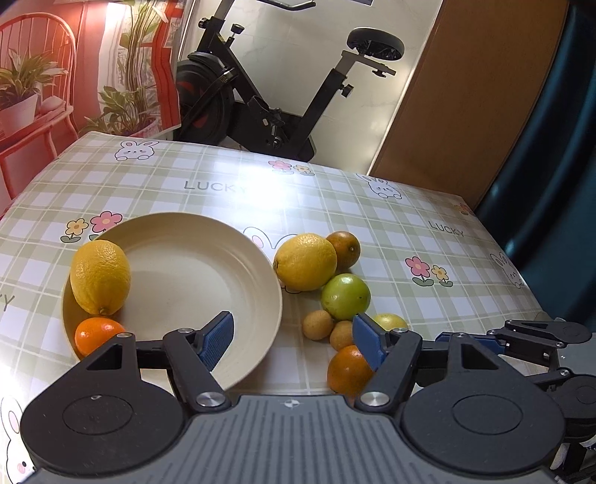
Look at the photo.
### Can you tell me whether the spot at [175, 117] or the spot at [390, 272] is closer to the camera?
The spot at [390, 272]

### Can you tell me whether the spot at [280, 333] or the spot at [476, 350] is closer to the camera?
The spot at [476, 350]

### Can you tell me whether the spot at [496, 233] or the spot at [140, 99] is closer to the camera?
The spot at [496, 233]

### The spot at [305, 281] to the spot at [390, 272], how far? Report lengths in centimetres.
14.2 cm

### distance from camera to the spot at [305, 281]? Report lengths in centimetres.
25.0 cm

